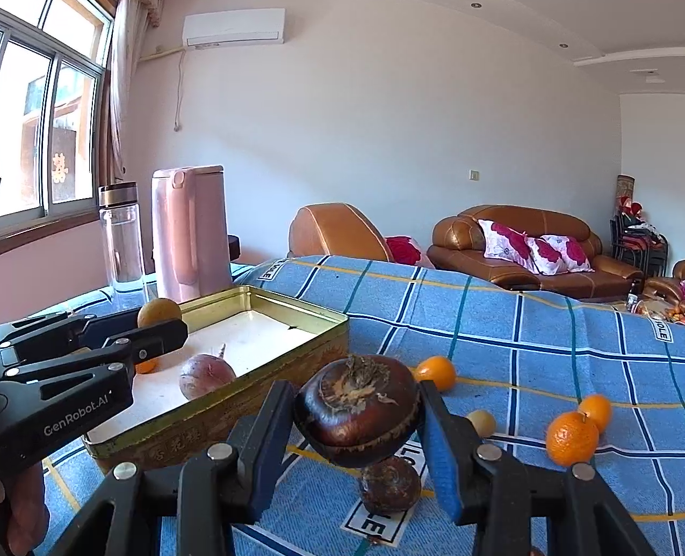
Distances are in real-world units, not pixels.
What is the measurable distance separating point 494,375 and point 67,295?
6.347 feet

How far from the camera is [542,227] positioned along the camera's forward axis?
2650mm

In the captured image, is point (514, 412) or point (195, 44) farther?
point (195, 44)

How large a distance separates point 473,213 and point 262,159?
1.802 metres

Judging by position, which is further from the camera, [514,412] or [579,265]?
[579,265]

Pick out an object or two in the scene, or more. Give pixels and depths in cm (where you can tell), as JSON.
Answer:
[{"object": "blue checked cloth", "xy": [590, 331], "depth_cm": 32.7}, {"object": "dark brown water chestnut", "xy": [359, 410]}]

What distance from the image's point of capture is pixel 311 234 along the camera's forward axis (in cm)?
158.1

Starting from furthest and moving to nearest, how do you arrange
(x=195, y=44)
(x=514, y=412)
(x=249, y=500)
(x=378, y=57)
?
(x=378, y=57) → (x=195, y=44) → (x=514, y=412) → (x=249, y=500)

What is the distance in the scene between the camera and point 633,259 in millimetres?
2572

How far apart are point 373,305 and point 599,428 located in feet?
1.069

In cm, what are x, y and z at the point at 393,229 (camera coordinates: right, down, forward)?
(42.7, -41.2, 273.8)

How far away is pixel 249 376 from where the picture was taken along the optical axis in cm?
24.0

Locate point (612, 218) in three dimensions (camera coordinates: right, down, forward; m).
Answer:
(3.406, -0.840, 3.112)

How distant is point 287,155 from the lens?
2418mm

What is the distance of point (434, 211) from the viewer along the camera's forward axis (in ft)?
9.047

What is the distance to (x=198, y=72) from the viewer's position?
2051 millimetres

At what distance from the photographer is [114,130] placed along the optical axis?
5.549 ft

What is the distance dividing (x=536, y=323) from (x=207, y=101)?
2.634 meters
